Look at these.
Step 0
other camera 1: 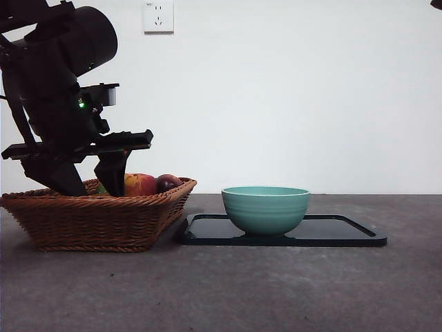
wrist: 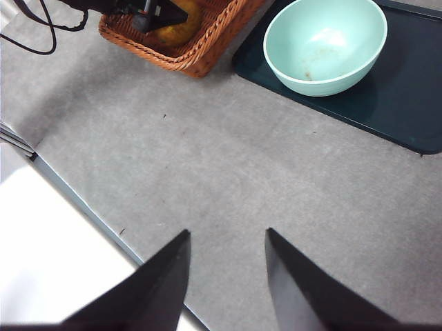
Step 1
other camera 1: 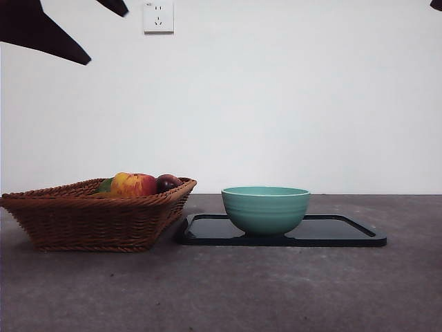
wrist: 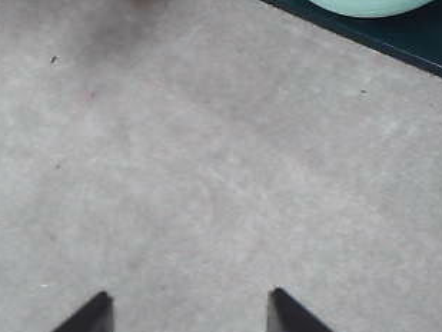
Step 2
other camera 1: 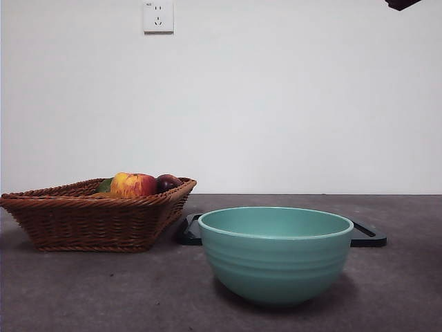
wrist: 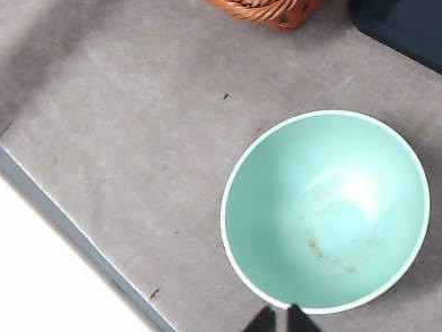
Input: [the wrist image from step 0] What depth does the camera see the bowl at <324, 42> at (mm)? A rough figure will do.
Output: 374 mm
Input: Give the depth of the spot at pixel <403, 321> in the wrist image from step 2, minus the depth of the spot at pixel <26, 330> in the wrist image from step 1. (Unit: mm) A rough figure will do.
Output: -53 mm
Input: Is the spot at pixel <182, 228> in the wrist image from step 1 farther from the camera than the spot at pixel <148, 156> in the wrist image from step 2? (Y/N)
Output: N
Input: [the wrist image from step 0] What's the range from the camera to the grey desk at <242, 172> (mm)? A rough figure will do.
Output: 351 mm
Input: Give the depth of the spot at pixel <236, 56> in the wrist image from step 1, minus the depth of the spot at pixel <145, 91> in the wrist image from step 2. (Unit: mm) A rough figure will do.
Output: -61 mm
